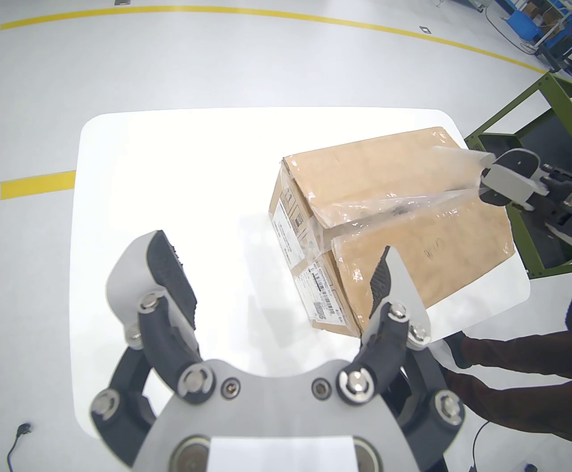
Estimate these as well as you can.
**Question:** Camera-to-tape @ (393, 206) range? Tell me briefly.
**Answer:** The camera is separated from the tape @ (393, 206) by 10.5 inches.

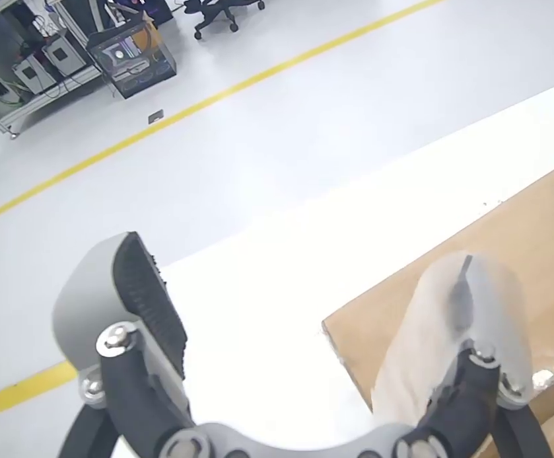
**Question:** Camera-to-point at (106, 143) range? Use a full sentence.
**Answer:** The camera is separated from the point at (106, 143) by 91.9 inches.

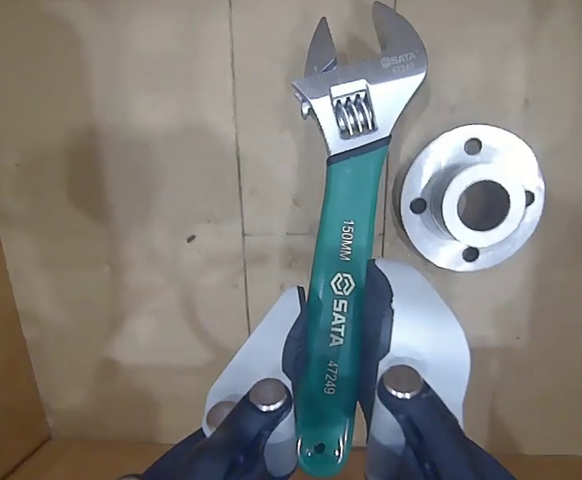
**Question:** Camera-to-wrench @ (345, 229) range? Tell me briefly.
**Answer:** The camera is separated from the wrench @ (345, 229) by 4.8 inches.

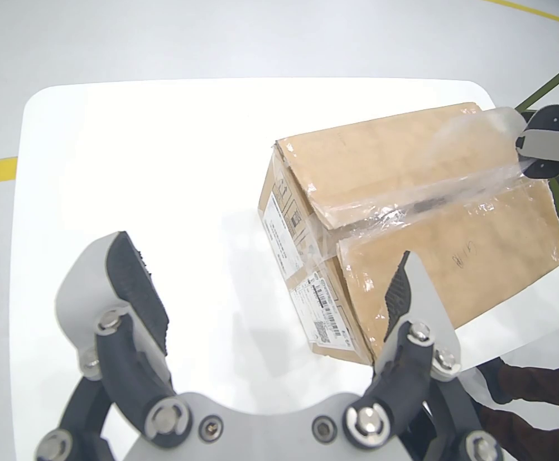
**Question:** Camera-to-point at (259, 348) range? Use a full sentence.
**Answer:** The camera is separated from the point at (259, 348) by 13.8 inches.

